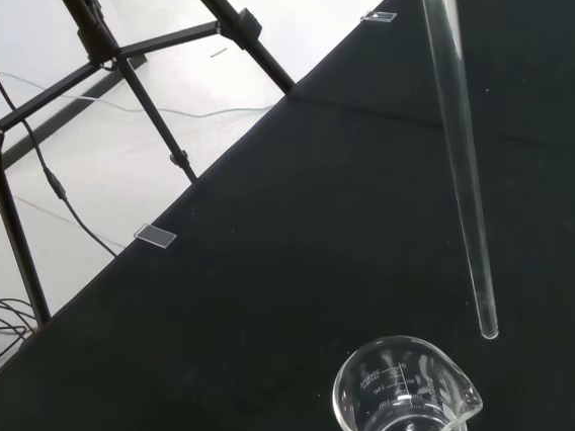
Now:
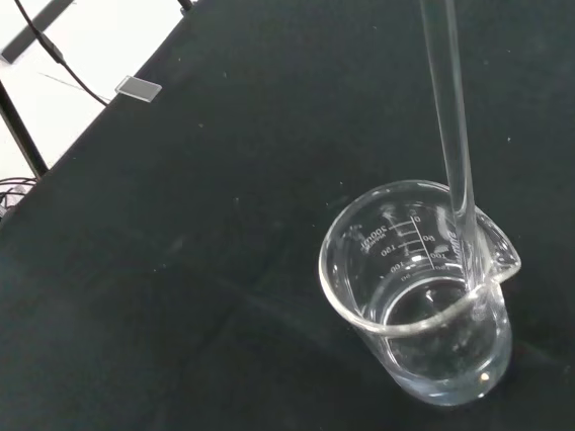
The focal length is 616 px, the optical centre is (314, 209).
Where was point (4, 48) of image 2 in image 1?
out of view
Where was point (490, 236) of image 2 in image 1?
[460, 382]
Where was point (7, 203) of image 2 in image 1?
out of view
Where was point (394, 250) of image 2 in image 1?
[384, 389]
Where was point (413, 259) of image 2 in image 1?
[399, 398]
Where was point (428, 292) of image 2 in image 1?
[409, 426]
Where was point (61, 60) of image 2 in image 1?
[63, 197]
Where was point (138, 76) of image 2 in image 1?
[155, 225]
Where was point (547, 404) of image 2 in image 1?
out of view
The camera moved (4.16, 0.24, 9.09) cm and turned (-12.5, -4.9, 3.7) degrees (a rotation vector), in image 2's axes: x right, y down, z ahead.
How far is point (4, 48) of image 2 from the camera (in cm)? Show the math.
Same point in image 1: out of view, so can't triangulate
Depth by eye ≈ 216.8 cm
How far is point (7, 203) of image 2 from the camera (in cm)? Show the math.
Same point in image 1: out of view, so can't triangulate
Depth by eye ≈ 161.5 cm
